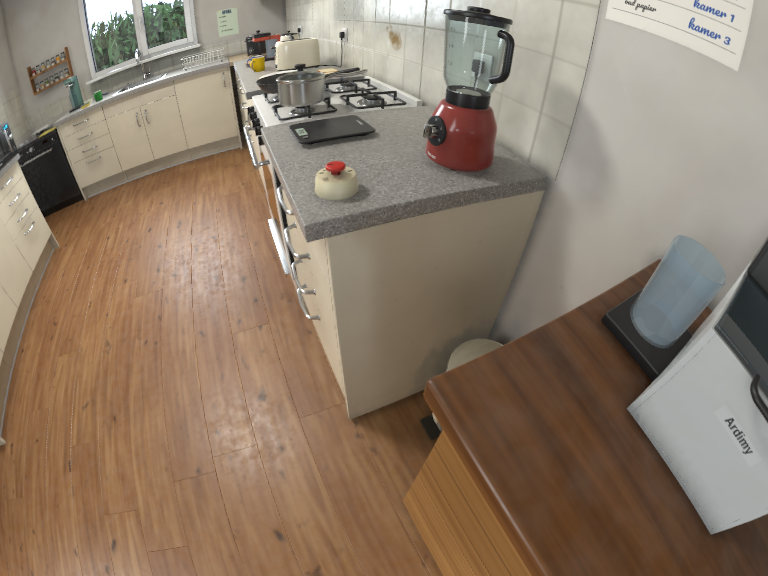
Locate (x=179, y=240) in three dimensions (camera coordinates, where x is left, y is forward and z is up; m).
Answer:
(1.370, 1.987, 0.318)

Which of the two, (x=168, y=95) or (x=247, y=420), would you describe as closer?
(x=247, y=420)

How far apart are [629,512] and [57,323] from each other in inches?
102.65

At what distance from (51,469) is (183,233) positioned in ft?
5.564

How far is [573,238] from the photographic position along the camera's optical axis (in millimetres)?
765

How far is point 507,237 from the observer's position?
2.851 feet

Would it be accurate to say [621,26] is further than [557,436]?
Yes

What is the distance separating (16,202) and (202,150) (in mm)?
1891

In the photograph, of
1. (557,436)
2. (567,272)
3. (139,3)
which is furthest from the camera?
(139,3)

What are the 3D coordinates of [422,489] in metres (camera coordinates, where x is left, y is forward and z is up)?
(-0.089, 0.690, -0.466)

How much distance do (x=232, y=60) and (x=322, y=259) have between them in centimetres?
289.4

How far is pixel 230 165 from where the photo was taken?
2.750m

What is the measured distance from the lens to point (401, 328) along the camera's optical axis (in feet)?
3.098

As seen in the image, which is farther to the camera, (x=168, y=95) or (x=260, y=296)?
(x=168, y=95)

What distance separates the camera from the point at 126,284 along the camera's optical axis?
1692 mm

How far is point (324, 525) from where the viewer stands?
3.135 ft

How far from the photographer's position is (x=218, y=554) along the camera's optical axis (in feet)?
2.719

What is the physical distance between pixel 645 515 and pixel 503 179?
71.0 centimetres

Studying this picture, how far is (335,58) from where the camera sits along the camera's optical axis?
6.022 feet

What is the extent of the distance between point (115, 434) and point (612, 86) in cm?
204.6

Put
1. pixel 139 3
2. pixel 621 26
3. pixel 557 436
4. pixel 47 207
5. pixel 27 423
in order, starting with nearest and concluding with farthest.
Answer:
pixel 557 436
pixel 621 26
pixel 27 423
pixel 139 3
pixel 47 207

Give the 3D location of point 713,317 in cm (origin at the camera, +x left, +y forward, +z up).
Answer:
(-39.5, 27.1, -3.5)

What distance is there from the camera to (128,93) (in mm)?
2050
